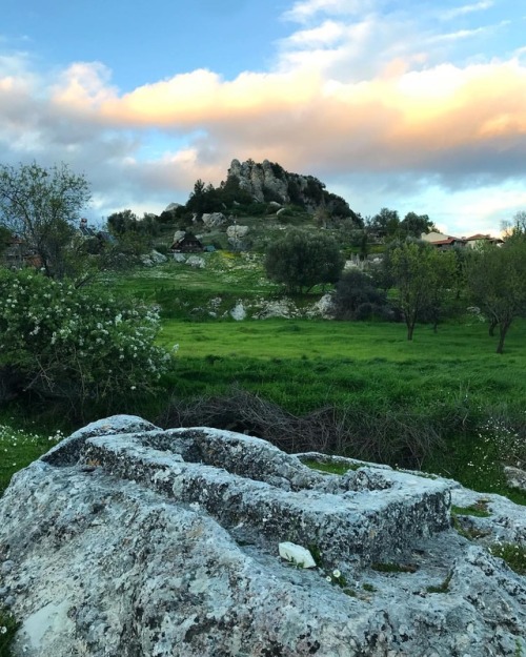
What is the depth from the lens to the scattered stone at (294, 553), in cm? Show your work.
Edges: (278, 546), (316, 563)
Real size parallel to the image plane ≈ 36.9 cm
Apparent size = sqrt((316 - 278)^2 + (563 - 546)^2) = 42 px
Focal length ≈ 590 px
Depth = focal length * real size / apparent size = 590 * 36.9 / 42 = 518.4 cm
